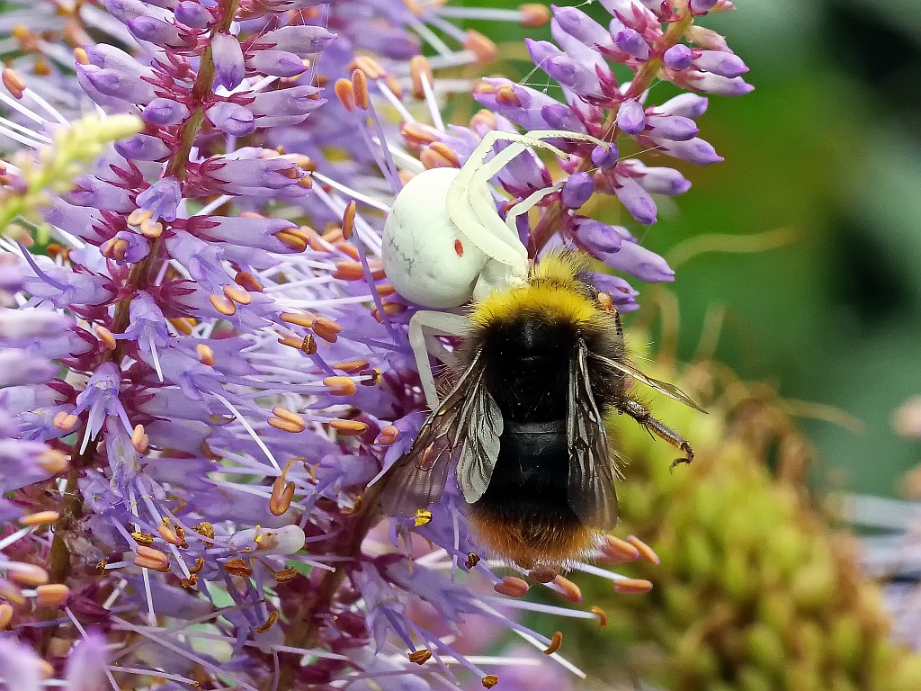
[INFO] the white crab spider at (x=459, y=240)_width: 0.007 metres
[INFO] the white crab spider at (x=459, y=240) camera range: 0.081 metres
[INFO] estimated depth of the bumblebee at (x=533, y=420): 0.082 metres
